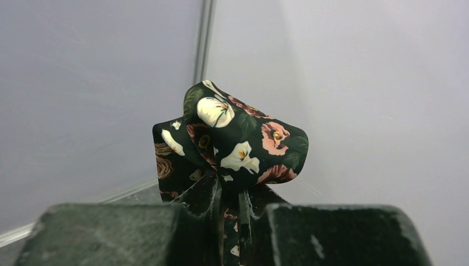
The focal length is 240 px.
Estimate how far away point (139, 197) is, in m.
0.757
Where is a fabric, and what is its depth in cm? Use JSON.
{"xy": [225, 138], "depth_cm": 8.9}
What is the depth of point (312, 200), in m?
0.596
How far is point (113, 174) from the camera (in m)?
0.769
